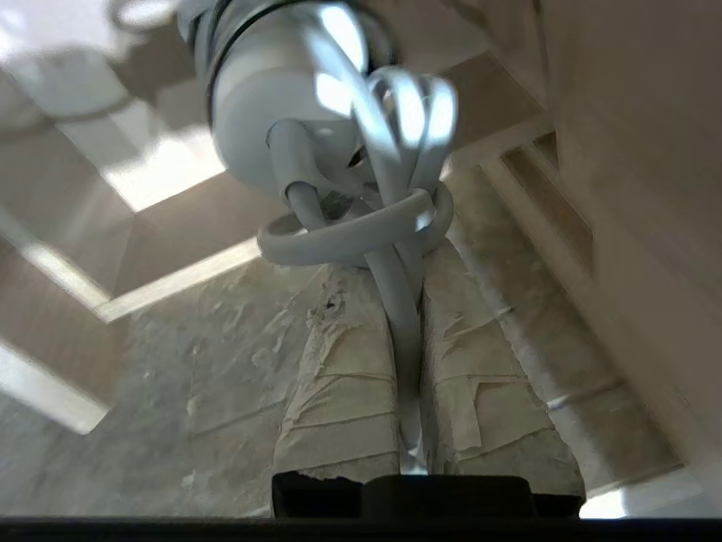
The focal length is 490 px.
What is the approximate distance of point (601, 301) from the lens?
0.971 feet

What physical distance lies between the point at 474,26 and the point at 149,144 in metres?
0.310

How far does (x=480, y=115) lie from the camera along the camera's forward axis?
369mm

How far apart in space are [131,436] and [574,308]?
1.358 feet

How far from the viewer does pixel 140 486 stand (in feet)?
1.356

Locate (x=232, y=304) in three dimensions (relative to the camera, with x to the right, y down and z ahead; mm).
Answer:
(-142, 37, 534)

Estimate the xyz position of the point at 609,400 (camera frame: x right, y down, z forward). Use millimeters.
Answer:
(164, 86, 318)

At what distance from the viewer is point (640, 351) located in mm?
268

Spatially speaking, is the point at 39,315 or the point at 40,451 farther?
the point at 40,451

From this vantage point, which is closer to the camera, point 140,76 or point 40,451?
point 140,76

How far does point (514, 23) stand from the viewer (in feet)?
1.156

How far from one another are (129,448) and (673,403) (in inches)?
17.26

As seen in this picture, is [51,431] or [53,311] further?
[51,431]

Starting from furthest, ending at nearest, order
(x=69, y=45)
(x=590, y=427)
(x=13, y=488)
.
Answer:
(x=13, y=488)
(x=69, y=45)
(x=590, y=427)

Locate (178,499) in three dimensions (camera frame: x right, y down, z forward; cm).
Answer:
(-14.9, 18.7, 39.0)

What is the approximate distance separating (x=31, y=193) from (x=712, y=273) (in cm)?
43.2

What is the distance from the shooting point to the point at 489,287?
0.428 m

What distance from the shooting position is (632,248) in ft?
0.729

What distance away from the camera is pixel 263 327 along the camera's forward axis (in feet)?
1.612

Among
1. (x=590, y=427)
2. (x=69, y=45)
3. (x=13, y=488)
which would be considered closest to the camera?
(x=590, y=427)

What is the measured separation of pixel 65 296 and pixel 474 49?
0.402m

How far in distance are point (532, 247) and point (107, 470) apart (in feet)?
1.434

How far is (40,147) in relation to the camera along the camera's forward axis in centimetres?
39.4
